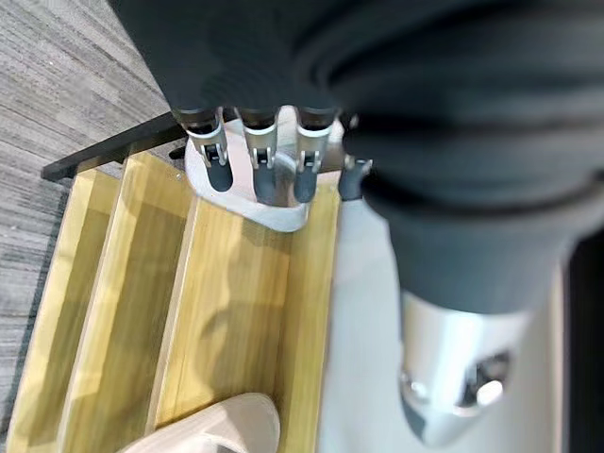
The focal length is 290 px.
<question>Estimate depth: point (x=297, y=206). [mm] Format: JSON</question>
<answer>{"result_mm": 375}</answer>
<question>What distance is point (x=10, y=385) from the camera at? [mm] Format: JSON</question>
<answer>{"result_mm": 500}</answer>
<question>is point (x=338, y=280) more distant from the lens than point (x=248, y=323)
Format: JSON</question>
<answer>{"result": true}</answer>
<question>Point (x=241, y=380) to point (x=314, y=365), how far? [mm] Format: JSON</question>
<answer>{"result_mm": 100}</answer>
<question>Can you tell me whether point (x=314, y=365) or point (x=88, y=23) is closer to the camera? Format: JSON</question>
<answer>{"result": "point (x=314, y=365)"}</answer>
<question>How far away from the viewer does point (x=241, y=380) sit? [mm] Format: JSON</question>
<answer>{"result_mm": 380}</answer>
<question>Point (x=297, y=206) to point (x=88, y=23), how far? [mm] Format: JSON</question>
<answer>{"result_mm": 617}</answer>
